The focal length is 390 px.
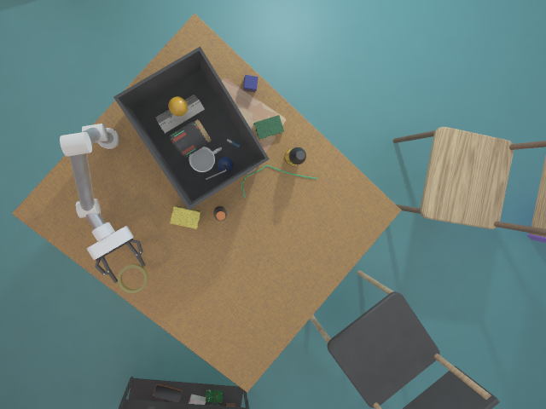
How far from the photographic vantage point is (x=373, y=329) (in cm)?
183.6

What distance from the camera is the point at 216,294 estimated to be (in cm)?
146.3

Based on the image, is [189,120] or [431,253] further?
[431,253]

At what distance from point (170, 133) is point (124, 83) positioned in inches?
32.44

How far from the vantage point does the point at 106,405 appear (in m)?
2.114

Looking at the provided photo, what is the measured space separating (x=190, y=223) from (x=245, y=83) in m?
0.533

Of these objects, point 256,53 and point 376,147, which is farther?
point 376,147

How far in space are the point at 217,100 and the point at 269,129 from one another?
0.215m

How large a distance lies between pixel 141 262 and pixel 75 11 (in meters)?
1.444

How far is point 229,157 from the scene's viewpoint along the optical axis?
1.431 meters

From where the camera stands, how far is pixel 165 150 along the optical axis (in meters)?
1.393

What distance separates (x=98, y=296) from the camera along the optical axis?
2066mm

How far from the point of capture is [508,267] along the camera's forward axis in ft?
8.056

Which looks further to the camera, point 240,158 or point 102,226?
point 240,158

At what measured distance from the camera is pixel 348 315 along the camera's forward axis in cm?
230.4

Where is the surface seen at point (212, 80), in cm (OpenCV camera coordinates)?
(-19.8, -40.9, 128.3)

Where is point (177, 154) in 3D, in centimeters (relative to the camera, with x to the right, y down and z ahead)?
(-34.2, -18.0, 140.1)
